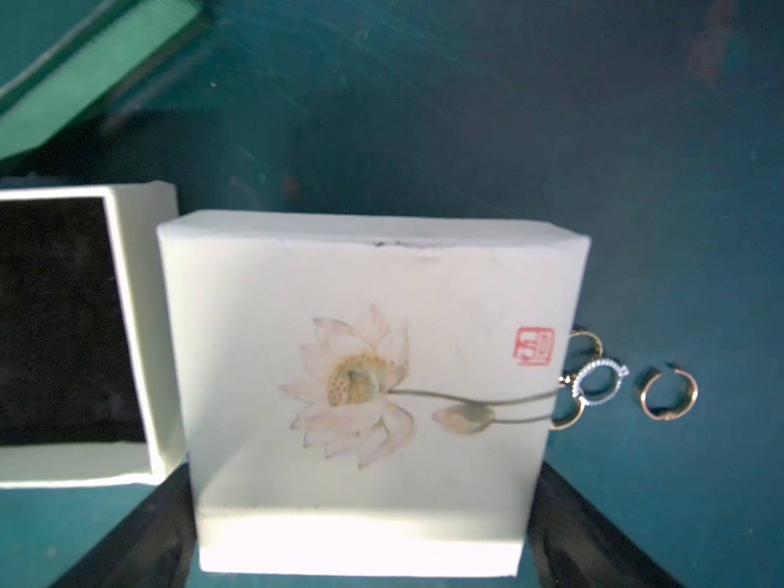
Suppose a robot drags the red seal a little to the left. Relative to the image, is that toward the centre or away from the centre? toward the centre
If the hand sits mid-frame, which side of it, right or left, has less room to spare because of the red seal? right
